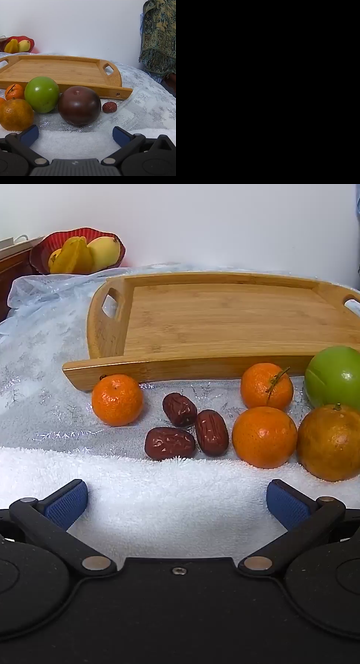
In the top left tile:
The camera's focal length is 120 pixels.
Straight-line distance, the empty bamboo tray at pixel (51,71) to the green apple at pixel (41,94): 17.3 centimetres.
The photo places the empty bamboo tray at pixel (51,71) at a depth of 32.0 centimetres.
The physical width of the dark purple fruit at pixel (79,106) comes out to 6.3 centimetres.
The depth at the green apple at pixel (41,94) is 16.3 centimetres.
